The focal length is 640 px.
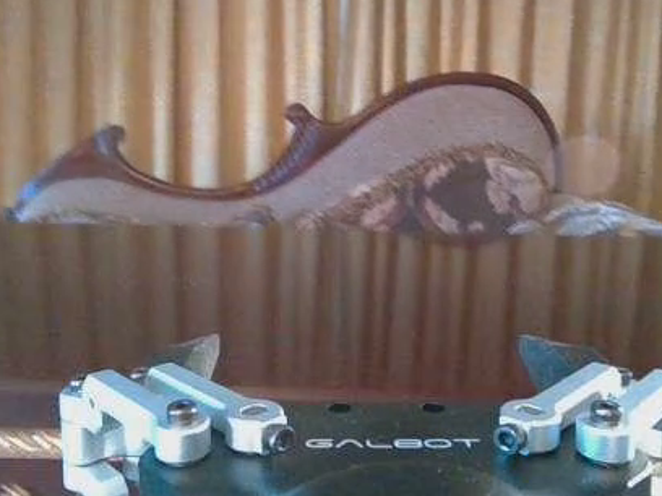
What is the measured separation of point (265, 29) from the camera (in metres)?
2.335

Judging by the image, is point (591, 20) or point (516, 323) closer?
point (516, 323)

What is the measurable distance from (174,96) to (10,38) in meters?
0.650

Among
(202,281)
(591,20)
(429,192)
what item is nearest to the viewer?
(202,281)

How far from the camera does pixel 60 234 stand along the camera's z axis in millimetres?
694

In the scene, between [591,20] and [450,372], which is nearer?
[450,372]

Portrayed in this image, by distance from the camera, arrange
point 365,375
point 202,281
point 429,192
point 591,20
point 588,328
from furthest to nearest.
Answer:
point 591,20, point 429,192, point 202,281, point 588,328, point 365,375

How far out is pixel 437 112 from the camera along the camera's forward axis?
1847 mm

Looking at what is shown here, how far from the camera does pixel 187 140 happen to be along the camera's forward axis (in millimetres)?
2424

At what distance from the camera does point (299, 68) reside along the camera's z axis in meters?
2.343

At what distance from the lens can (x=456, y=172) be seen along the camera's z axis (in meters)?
1.648

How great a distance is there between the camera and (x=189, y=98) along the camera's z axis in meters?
2.387

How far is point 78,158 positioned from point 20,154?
0.696 m

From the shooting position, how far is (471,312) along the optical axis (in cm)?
48.2

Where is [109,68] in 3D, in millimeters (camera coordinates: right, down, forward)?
(-838, -680, 2362)

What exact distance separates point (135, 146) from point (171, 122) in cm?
16.6

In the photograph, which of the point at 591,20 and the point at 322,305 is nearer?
the point at 322,305

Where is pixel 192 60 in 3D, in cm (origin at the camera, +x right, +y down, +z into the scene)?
(-52.4, -71.0, 235.6)

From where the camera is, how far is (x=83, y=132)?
7.881 ft

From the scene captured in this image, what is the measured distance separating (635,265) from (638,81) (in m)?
2.066

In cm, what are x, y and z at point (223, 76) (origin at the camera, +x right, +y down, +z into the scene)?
(-40.9, -65.2, 237.2)

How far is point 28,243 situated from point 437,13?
2049mm

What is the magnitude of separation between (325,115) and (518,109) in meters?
0.783
